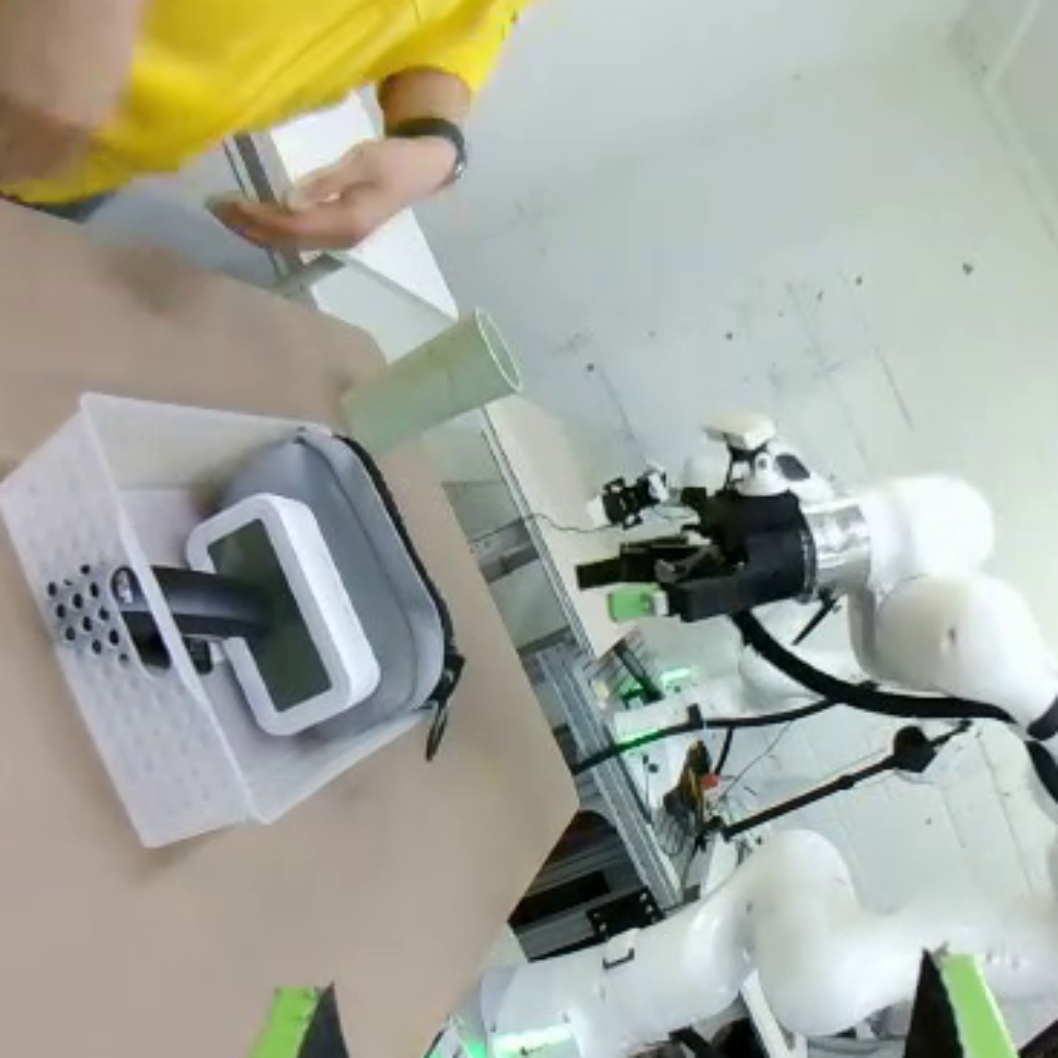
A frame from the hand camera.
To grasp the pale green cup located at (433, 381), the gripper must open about 7.4 cm.
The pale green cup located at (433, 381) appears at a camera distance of 93.7 cm.
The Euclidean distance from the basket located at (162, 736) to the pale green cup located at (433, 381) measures 56.9 cm.
